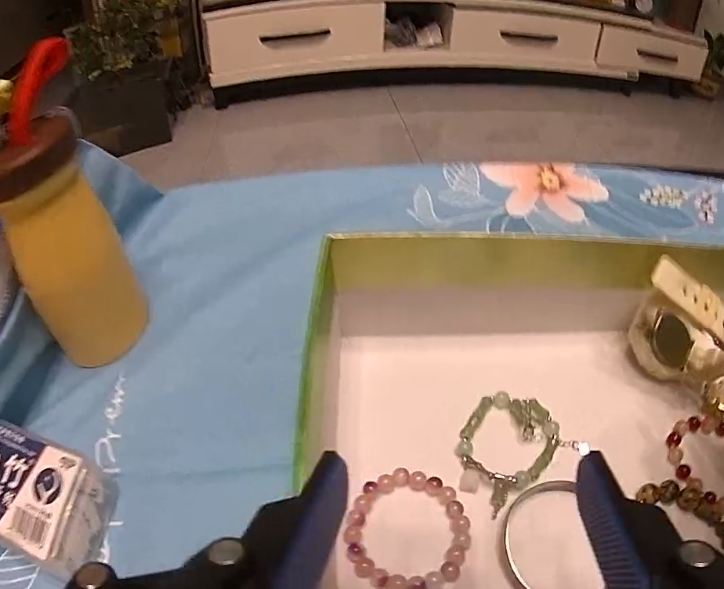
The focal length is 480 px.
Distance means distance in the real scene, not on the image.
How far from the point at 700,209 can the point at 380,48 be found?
4.617ft

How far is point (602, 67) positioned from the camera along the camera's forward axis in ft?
5.27

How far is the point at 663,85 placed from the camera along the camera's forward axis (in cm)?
181.1

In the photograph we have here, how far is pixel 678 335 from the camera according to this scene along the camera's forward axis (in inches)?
7.85

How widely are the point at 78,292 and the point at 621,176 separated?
0.44 m

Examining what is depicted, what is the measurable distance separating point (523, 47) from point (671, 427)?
1709 millimetres

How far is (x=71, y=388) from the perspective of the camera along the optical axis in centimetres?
25.4

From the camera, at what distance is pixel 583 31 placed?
1499 mm

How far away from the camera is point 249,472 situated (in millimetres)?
215

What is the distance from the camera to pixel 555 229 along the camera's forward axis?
336mm

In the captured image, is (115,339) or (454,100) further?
(454,100)

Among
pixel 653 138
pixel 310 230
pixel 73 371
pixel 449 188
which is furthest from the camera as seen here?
pixel 653 138

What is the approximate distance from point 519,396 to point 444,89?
5.452ft

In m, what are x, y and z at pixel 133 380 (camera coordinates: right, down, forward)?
(-0.136, 0.046, 0.257)

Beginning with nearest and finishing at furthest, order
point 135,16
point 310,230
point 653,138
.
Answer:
1. point 310,230
2. point 135,16
3. point 653,138

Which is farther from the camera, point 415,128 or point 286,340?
point 415,128

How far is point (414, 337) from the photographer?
26.3 centimetres

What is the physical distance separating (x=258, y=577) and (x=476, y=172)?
36.2cm

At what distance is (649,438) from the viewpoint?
0.21 meters

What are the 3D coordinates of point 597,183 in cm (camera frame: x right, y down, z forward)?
(20.3, -10.3, 38.1)

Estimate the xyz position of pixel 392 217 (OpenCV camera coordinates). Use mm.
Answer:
(21, -56, 350)

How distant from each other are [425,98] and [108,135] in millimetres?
1096

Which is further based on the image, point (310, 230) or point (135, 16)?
point (135, 16)
